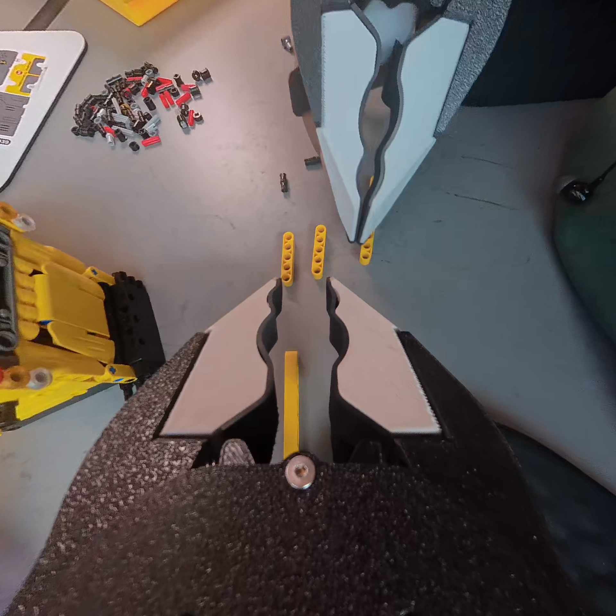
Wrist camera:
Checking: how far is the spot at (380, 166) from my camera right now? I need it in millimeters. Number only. 140
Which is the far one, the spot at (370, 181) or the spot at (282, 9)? spot at (282, 9)
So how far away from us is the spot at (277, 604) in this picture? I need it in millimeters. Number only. 37
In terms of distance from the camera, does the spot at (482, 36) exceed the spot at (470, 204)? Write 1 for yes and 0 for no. 0
